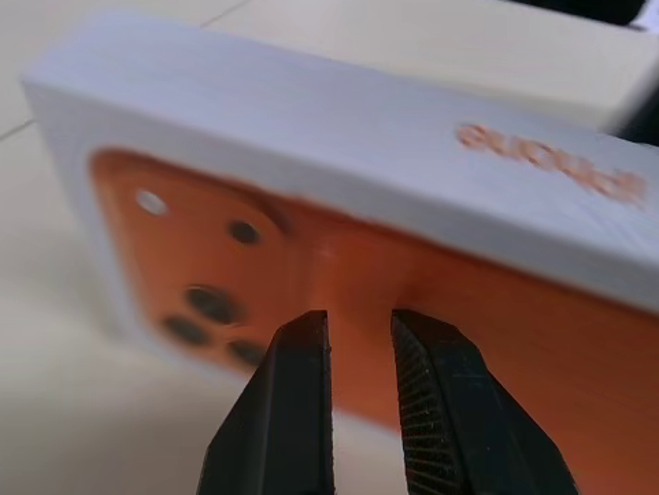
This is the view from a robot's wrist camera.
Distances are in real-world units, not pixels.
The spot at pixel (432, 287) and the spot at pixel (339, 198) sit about 0.022 m from each other.
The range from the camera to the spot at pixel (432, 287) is 0.091 m.
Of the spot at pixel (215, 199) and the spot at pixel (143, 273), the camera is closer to the spot at pixel (215, 199).
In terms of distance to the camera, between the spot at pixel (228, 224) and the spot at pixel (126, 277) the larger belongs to the spot at pixel (126, 277).
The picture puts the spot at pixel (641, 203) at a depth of 0.084 m.
